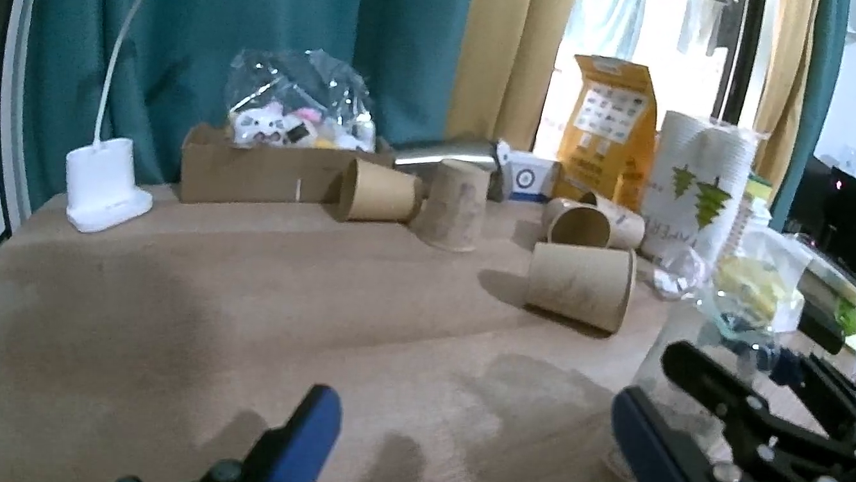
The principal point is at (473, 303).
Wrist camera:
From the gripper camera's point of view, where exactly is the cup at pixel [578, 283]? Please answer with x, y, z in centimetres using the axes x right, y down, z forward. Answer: (8.6, -0.6, 31.8)
